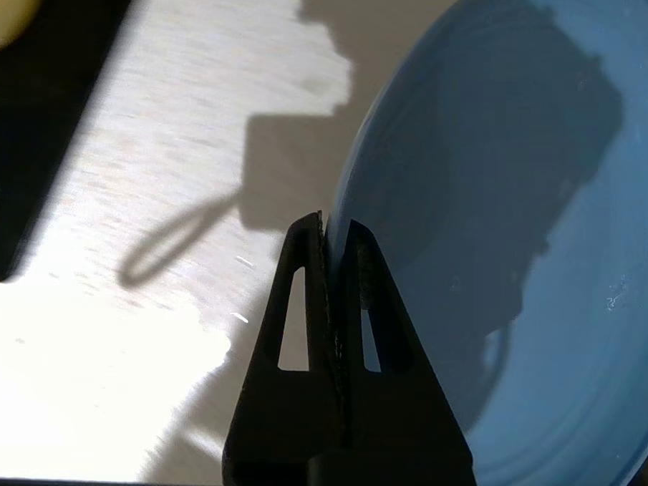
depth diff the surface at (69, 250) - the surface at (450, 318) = 8.7 centimeters
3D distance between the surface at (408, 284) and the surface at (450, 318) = 2.4 centimeters
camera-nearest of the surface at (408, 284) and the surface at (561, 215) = The surface at (408, 284)
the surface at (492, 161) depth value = 16.5 centimeters
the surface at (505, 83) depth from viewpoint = 16.0 centimeters
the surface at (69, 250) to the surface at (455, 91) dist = 22.3 centimeters
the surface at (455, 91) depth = 15.2 centimeters
